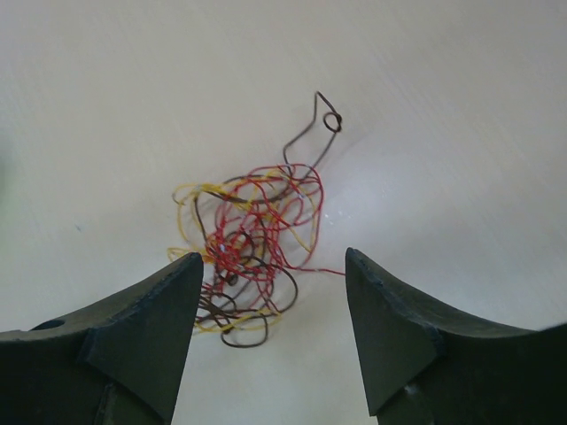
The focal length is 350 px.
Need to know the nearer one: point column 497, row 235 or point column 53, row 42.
point column 497, row 235

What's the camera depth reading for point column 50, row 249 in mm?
274 mm

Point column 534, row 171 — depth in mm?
264 mm

